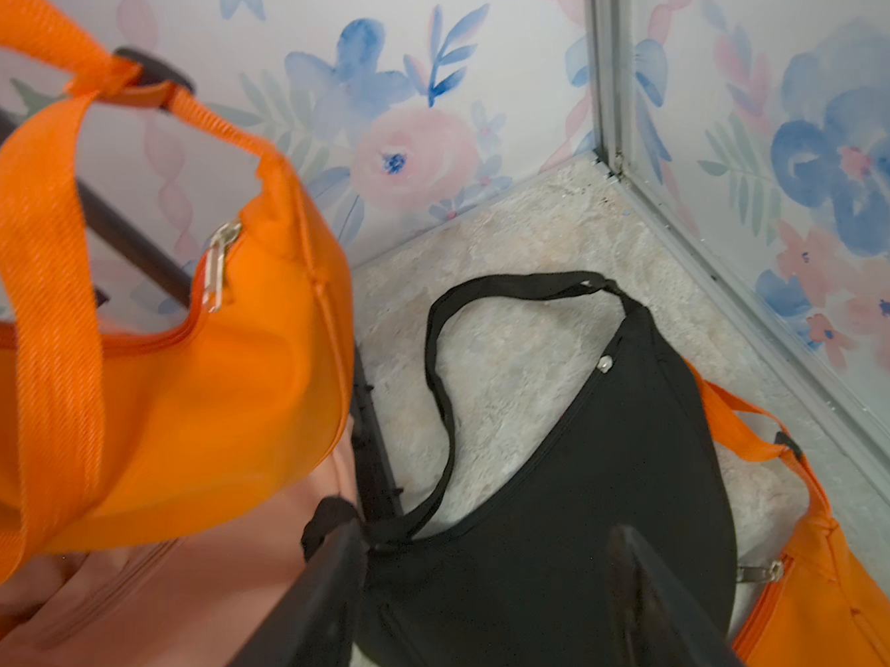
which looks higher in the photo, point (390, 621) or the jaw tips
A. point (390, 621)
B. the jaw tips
B
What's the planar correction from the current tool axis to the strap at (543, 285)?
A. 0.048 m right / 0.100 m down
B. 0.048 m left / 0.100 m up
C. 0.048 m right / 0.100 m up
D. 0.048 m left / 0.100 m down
A
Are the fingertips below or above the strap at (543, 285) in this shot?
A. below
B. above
A
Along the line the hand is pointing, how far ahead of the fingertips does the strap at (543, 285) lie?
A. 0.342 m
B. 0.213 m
A
